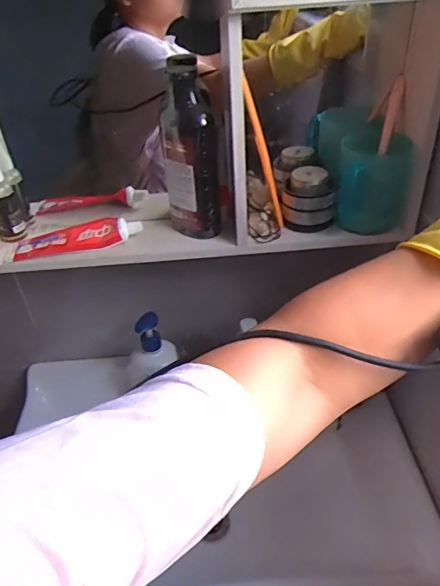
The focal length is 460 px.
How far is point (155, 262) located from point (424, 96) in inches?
14.84

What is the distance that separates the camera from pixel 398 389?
0.729 m

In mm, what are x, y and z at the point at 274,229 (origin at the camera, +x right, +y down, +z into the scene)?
(72, -83, 611)

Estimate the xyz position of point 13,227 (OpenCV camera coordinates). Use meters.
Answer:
(-0.281, -0.090, 0.630)

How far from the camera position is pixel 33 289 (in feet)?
2.166

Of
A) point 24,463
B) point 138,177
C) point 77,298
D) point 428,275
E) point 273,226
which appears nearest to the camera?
point 24,463

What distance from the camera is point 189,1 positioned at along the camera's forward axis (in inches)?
43.46

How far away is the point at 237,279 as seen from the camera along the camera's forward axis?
719 mm

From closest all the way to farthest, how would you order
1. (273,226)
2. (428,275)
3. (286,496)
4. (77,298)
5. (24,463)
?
(24,463) → (428,275) → (273,226) → (77,298) → (286,496)

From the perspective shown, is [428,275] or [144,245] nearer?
[428,275]

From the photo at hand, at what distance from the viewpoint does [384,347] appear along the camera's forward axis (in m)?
0.285

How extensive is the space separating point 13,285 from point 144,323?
19.2 centimetres

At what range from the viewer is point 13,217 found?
2.039 feet

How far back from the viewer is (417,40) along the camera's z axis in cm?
51.8

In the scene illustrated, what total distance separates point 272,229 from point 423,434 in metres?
0.385

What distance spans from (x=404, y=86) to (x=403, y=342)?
0.396 m

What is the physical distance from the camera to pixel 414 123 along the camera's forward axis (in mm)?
545

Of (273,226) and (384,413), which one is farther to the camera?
(384,413)

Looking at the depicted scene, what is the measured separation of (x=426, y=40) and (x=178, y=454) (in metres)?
0.510

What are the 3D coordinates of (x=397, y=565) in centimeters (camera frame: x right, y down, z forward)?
(21.7, 33.2, 56.4)

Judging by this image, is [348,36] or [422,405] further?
[348,36]

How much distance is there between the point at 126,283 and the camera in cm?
65.7

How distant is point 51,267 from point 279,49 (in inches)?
22.06
